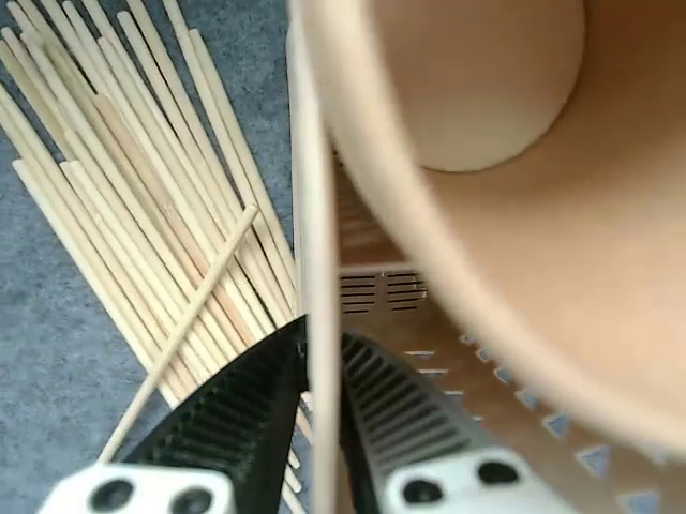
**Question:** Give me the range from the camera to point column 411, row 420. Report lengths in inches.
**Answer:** 3.6

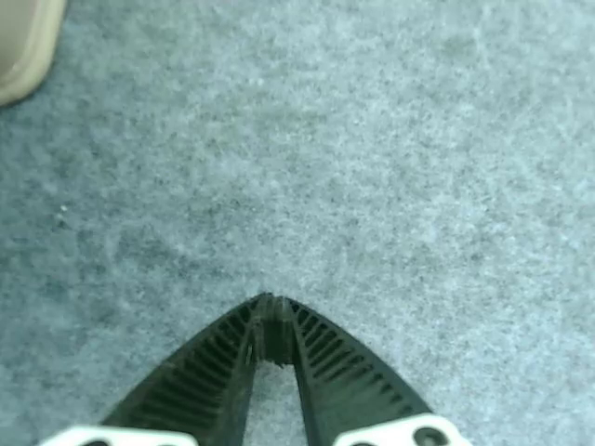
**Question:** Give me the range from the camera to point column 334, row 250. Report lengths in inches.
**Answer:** 5.2

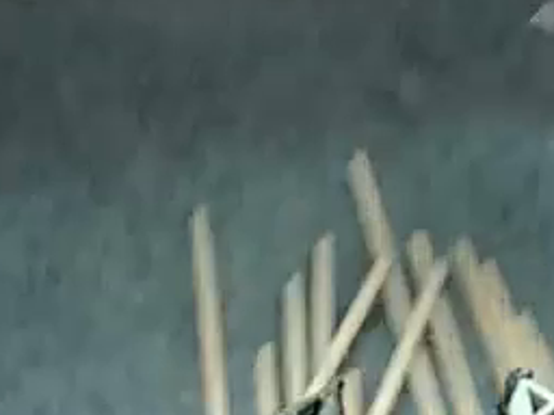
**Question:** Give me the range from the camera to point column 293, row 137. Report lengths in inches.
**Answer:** 14.4

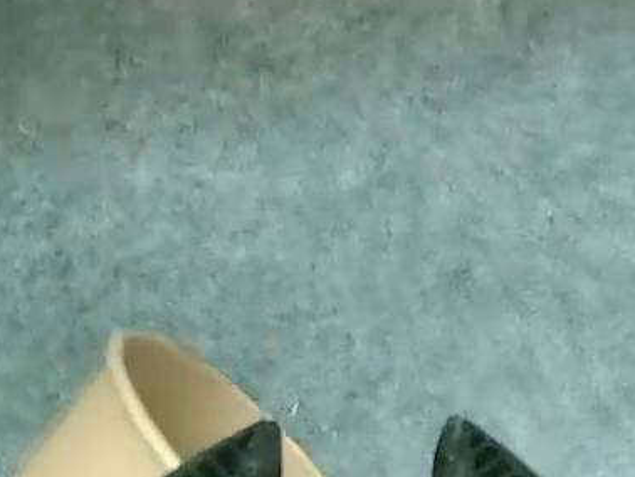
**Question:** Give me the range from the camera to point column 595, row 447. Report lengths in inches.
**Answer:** 7.1

